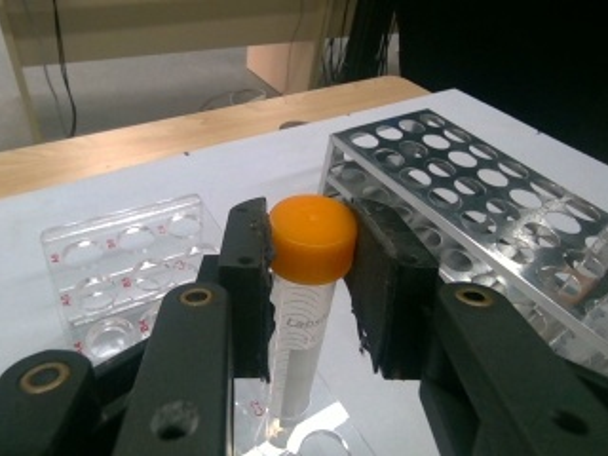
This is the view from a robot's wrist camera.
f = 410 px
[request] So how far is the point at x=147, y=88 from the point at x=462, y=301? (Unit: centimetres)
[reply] 206.6 centimetres
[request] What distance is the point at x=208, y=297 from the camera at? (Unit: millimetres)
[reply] 70 millimetres
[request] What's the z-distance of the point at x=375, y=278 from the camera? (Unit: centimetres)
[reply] 8.8 centimetres
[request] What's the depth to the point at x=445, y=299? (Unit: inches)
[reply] 2.9 inches
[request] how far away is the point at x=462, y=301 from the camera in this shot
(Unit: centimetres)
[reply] 7.4 centimetres
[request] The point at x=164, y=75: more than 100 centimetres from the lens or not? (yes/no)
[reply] yes
